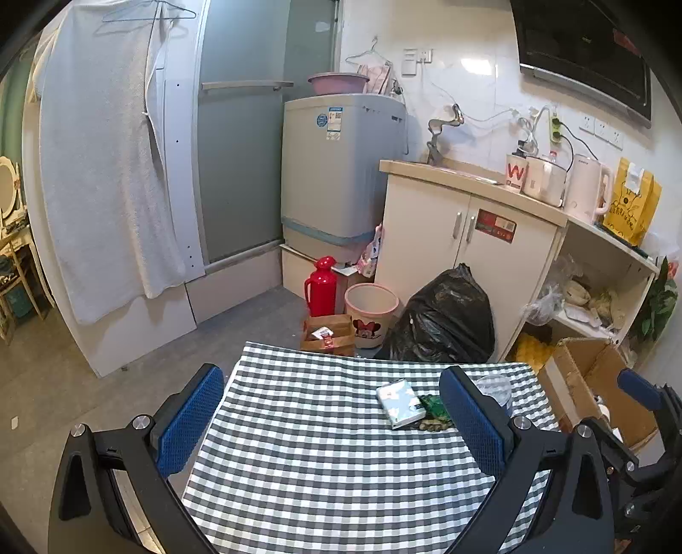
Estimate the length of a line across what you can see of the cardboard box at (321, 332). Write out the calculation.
Actual size ≈ 18.0 cm
Edges: (303, 331), (354, 336)
Size in the image = √((354 − 303)² + (336 − 331)²) = 51 px
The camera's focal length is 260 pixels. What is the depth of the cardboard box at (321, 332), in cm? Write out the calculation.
Depth = focal length × actual size / size in the image = 260 × 18.0 / 51 = 91.8 cm
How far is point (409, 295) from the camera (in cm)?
112.2
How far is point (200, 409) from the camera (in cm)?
8.5
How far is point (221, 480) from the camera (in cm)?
24.7
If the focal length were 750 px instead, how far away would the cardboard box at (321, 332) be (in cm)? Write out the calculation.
Depth = focal length × actual size / size in the image = 750 × 18.0 / 51 = 264.7 cm
